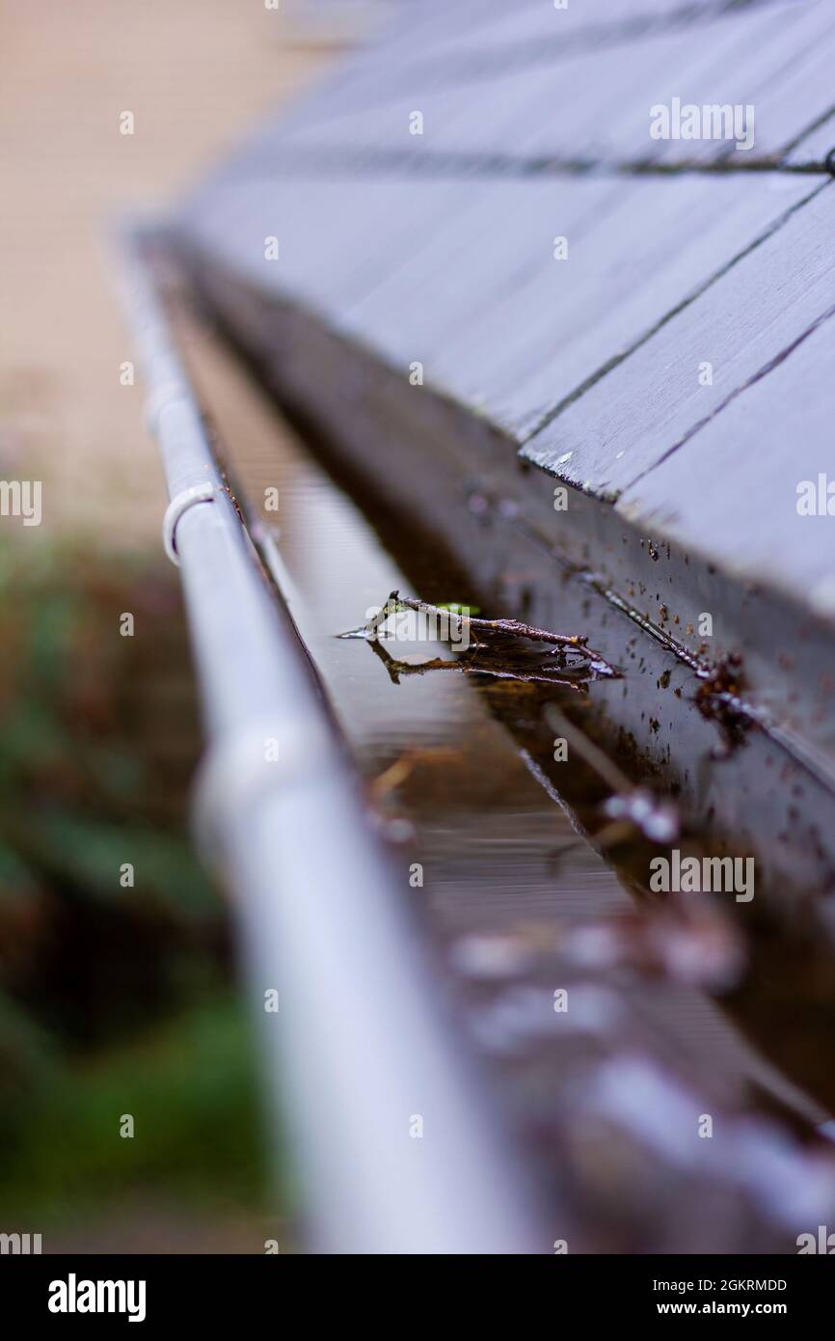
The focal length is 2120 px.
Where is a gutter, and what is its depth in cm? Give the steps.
Location: (318, 893)
Endpoints: (133, 233), (430, 1247)
Span in the image = √((430 - 133)² + (1247 - 233)²) = 1057 px
Physical span ≈ 60.0 cm
Distance from the camera = focal length · physical span / span in the image = 2120 · 60.0 / 1057 = 120.3 cm
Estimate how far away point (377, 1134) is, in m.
1.089
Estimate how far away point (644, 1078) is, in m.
1.251
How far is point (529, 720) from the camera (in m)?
1.764
